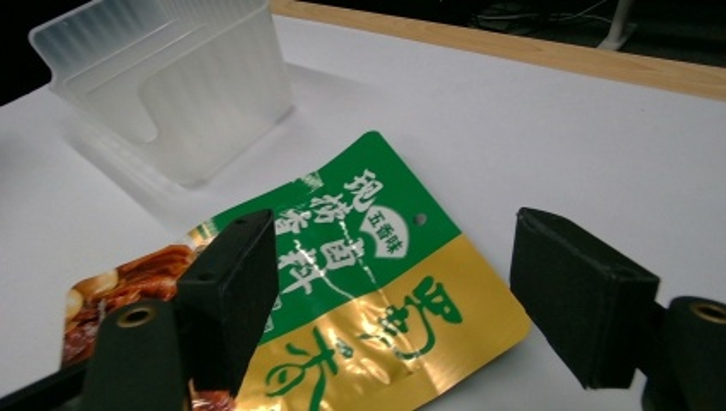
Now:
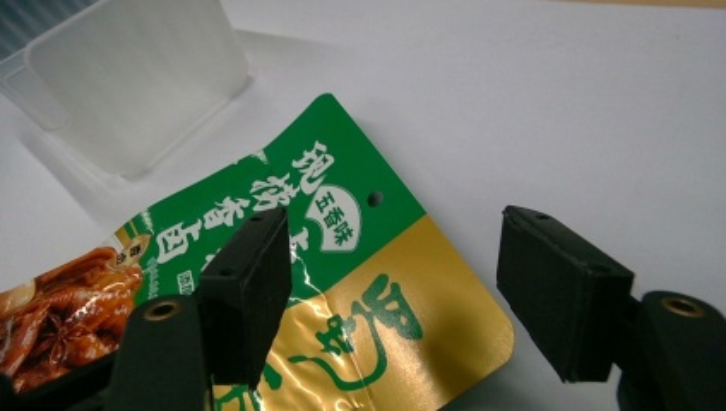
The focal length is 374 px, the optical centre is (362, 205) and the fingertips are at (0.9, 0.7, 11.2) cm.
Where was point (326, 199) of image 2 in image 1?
[377, 217]
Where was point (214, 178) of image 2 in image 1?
[276, 193]
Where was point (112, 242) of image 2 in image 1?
[185, 241]
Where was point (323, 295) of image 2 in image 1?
[381, 290]
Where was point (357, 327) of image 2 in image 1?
[409, 315]
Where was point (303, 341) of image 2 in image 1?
[368, 324]
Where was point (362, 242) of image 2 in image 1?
[410, 251]
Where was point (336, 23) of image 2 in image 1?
[368, 64]
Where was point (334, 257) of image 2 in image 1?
[387, 262]
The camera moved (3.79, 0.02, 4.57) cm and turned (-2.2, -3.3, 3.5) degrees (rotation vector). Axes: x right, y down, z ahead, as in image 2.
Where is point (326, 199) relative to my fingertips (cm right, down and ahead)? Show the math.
In image 1: (377, 217)
Lens distortion: small
Without the rotation = (377, 217) rotated by (2.2, 3.3, -3.5) degrees = (399, 201)
Shift in x = 399 - 326 = 73 px
Pixels from centre = 399 - 362 = 37 px
Depth = (focal length * move right - pixels from centre * move ahead) / shift = (374 * 3.79 - 37 * 4.57) / 73 = (1417.46 - 169.09) / 73 = 1248.37 / 73 = 17.1 cm
Right of the camera = (x - centre x) * depth / focal length = (326 - 362) * 17.1 / 374 = -1.6 cm
Down from the camera = (y - centre y) * depth / focal length = (199 - 205) * 17.1 / 374 = -0.3 cm
From the fingertips = (right, down, depth) - fingertips = (-1.6, -0.3, 17.1) - (0.9, 0.7, 11.2) = (-2.5, -1.0, 5.9) cm
Between the fingers? no
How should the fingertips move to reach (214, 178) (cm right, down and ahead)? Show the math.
In image 1: (276, 193)
Lens distortion: small
Without the rotation = (276, 193) rotated by (2.2, 3.3, -3.5) degrees = (297, 183)
Shift in x = 297 - 214 = 83 px
Pixels from centre = 297 - 362 = -65 px
Depth = (focal length * move right - pixels from centre * move ahead) / shift = (374 * 3.79 - (-65) * 4.57) / 83 = (1417.46 - (-297.05)) / 83 = 1714.51 / 83 = 20.7 cm
Right of the camera = (x - centre x) * depth / focal length = (214 - 362) * 20.7 / 374 = -8.2 cm
Down from the camera = (y - centre y) * depth / focal length = (178 - 205) * 20.7 / 374 = -1.5 cm
From the fingertips = (right, down, depth) - fingertips = (-8.2, -1.5, 20.7) - (0.9, 0.7, 11.2) = (-9.1, -2.2, 9.5) cm
Between the fingers? no
